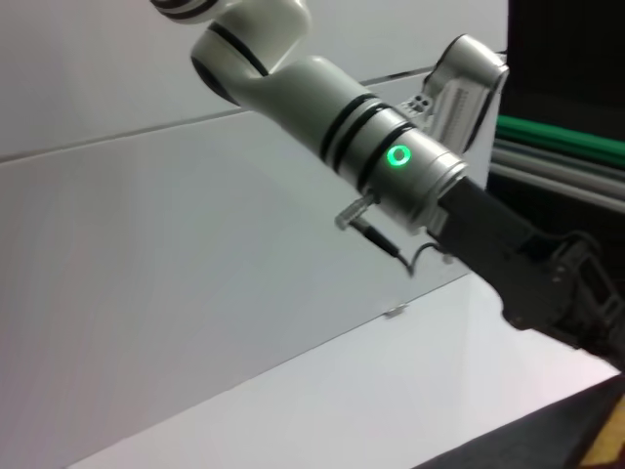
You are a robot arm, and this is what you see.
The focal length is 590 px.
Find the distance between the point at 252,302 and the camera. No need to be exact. approx. 0.73 m
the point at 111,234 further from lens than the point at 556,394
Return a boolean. false
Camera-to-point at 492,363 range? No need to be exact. approx. 0.82 m
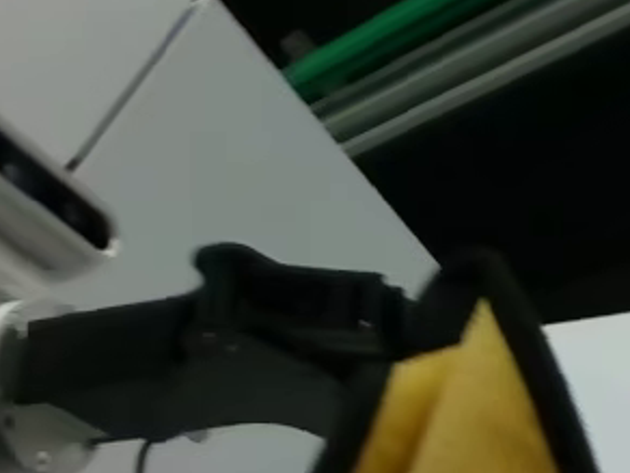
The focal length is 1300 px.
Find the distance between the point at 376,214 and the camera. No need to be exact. approx. 1.01 m
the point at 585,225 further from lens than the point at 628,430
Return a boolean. true
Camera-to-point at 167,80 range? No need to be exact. approx. 0.89 m
